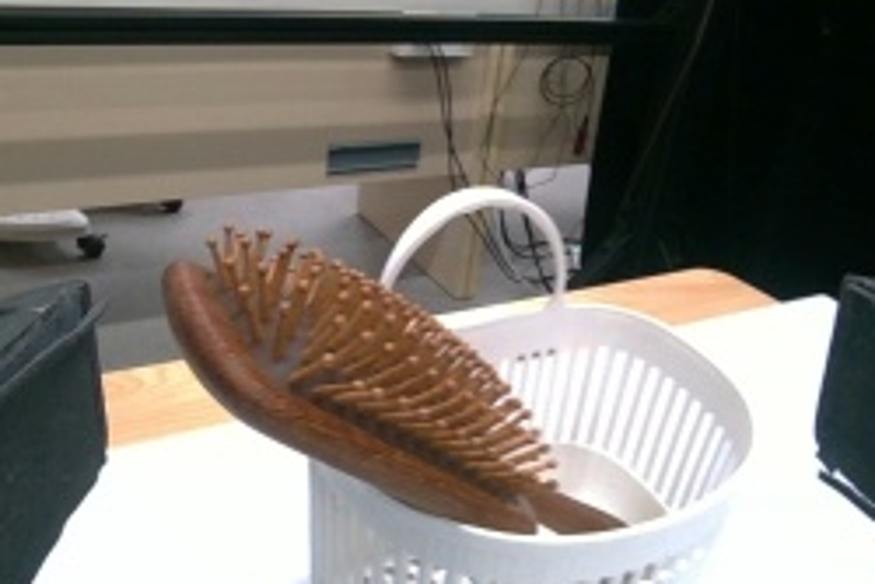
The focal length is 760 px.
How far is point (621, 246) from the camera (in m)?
1.516
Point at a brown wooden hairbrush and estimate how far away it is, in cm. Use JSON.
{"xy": [330, 361], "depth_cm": 18.2}
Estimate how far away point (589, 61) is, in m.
1.691
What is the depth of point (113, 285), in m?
1.732
